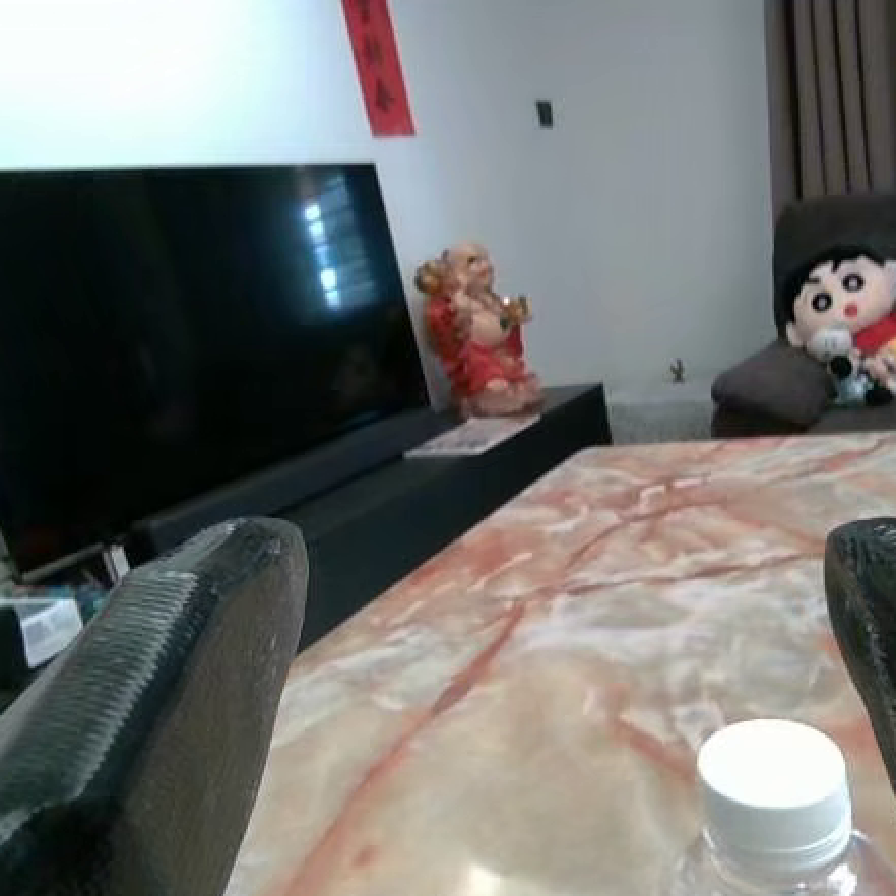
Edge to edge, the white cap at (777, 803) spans 2.7 cm.
